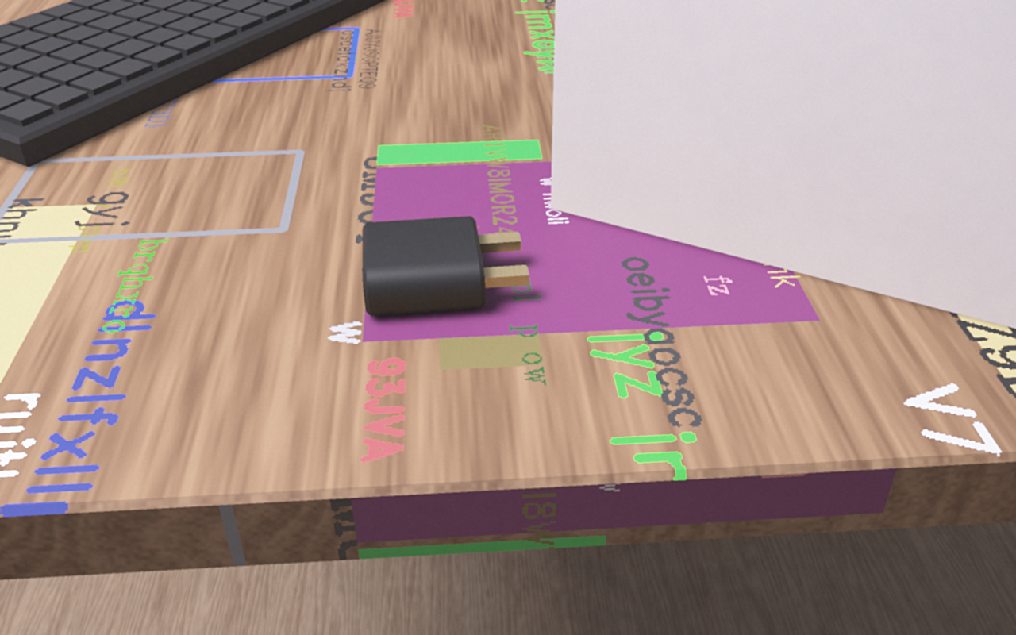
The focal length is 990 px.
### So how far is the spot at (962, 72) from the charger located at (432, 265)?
17.2cm

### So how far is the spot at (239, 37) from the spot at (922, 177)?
34.9cm

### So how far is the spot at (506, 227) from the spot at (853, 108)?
13.4cm

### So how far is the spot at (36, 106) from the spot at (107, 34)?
8.9cm

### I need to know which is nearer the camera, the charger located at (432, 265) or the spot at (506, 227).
the charger located at (432, 265)

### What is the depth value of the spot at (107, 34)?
50.8cm

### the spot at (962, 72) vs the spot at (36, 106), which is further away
the spot at (36, 106)

